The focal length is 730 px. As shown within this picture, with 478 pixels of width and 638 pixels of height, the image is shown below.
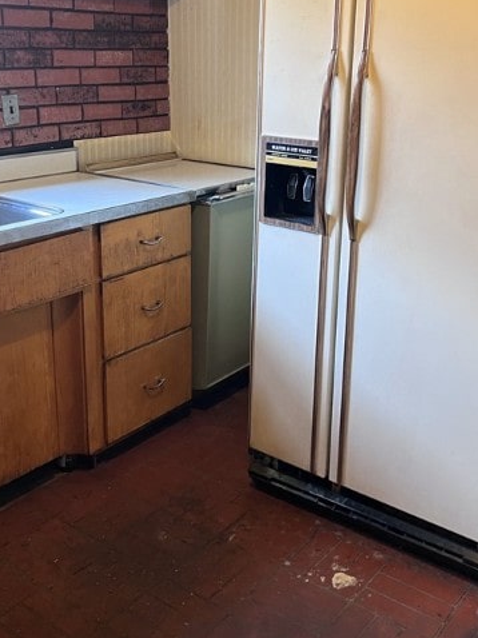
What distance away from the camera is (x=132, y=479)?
8.51 ft

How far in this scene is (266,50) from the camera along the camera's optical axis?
6.88 ft

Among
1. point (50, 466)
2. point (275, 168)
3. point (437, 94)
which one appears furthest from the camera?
point (50, 466)

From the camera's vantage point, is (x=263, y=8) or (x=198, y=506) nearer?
(x=263, y=8)

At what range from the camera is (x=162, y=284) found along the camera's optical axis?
2690mm

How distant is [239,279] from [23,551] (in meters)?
1.30

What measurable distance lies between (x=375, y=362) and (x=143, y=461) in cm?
99

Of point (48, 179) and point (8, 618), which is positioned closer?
point (8, 618)

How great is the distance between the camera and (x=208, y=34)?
3.15 meters

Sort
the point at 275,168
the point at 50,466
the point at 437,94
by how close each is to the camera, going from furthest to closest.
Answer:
the point at 50,466, the point at 275,168, the point at 437,94

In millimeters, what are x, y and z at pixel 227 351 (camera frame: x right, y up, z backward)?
(-46, -132, -3081)

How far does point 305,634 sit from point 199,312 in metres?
1.30

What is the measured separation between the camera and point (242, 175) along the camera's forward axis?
9.86 ft

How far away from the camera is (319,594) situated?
210 centimetres

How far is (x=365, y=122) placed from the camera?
1953 mm

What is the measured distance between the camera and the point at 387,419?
2192mm

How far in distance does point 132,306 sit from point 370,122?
1.09 m

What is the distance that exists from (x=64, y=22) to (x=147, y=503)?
1836 mm

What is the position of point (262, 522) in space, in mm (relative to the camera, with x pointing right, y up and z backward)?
(75, -635, -2385)

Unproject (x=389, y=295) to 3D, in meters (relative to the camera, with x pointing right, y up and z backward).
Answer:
(0.43, 0.07, -2.08)

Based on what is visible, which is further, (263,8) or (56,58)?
(56,58)

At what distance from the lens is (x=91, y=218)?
2.33 metres

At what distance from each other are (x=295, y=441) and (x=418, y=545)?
480mm
